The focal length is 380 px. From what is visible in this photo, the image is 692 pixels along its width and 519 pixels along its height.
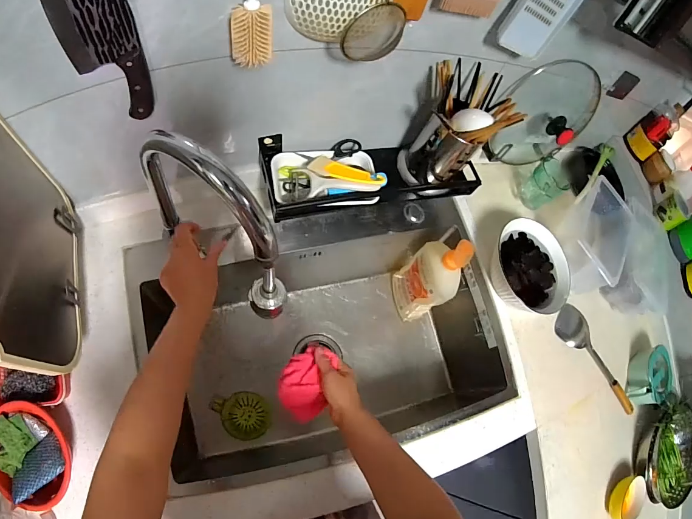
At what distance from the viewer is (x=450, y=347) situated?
0.906m

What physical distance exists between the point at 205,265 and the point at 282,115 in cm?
27.0

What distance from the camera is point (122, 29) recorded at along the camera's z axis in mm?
294

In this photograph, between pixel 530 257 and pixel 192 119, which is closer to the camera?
pixel 192 119

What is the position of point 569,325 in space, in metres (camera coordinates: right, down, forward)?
(0.574, 0.147, 0.816)

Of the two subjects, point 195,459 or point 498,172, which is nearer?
point 195,459

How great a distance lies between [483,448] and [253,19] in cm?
75.8

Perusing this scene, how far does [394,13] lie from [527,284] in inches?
22.21

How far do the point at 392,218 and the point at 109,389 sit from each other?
2.012 ft

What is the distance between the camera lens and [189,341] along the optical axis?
0.420 m

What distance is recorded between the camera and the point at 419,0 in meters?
0.373

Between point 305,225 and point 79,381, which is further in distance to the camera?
point 305,225

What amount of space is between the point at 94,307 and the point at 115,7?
0.485 metres

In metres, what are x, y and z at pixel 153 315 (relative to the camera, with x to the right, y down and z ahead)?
(-0.339, 0.097, 0.597)

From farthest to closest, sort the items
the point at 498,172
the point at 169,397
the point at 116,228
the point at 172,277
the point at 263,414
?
the point at 498,172 > the point at 263,414 > the point at 116,228 > the point at 172,277 > the point at 169,397

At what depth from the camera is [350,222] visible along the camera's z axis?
28.54 inches

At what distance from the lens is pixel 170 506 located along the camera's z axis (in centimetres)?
44.0

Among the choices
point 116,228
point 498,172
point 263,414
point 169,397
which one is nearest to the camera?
point 169,397

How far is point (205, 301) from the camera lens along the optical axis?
0.457 meters

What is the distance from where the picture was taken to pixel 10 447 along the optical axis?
13.18 inches

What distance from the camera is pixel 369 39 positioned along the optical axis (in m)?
0.408

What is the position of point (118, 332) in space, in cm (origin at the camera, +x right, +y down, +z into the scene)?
(-36.7, 11.5, 52.0)

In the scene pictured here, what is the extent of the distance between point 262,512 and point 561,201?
3.089 ft
